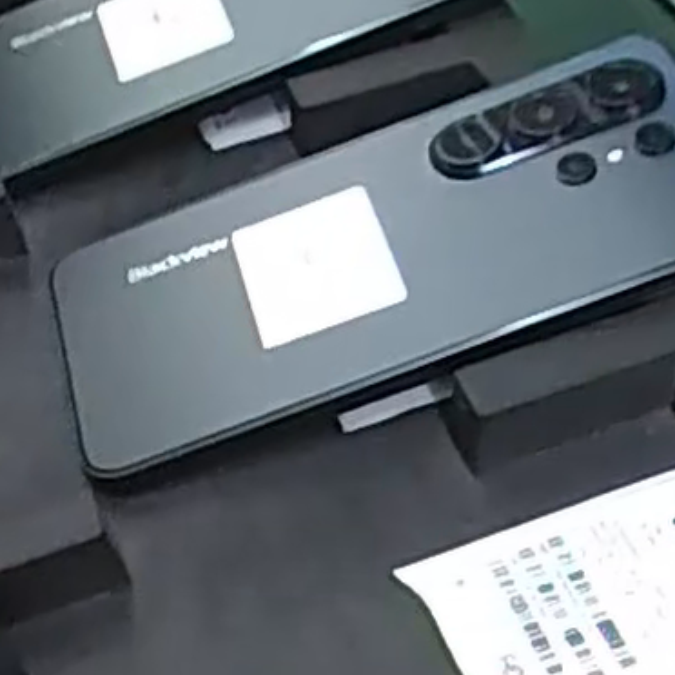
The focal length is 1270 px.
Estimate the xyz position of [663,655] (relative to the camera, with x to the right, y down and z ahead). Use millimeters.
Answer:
(66, 65, 257)

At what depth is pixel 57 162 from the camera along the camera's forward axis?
0.365m

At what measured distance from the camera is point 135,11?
0.392m

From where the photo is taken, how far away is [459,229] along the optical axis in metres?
0.311

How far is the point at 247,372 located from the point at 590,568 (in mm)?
90

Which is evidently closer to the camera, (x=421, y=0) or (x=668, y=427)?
(x=668, y=427)

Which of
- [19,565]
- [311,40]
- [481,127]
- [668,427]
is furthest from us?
[311,40]

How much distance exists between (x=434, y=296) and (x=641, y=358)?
0.161 feet

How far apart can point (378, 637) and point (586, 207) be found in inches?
4.58

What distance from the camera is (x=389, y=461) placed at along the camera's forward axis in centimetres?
29.9

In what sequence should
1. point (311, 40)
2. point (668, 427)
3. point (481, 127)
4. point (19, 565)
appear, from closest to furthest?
point (19, 565) → point (668, 427) → point (481, 127) → point (311, 40)

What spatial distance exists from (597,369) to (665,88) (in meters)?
0.085

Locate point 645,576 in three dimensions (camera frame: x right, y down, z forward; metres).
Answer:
(0.066, 0.051, 0.271)

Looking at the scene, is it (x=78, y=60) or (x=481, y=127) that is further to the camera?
(x=78, y=60)

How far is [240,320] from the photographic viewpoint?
312mm

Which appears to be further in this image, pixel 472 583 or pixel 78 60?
pixel 78 60

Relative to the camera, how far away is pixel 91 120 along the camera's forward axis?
0.370 metres

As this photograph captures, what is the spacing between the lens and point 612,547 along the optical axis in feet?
0.906

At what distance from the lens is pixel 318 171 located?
0.334 metres

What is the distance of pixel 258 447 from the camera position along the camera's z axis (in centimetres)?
30.3

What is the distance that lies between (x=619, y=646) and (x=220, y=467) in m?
0.100

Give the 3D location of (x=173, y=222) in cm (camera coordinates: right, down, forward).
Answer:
(-4.3, -3.0, 33.6)
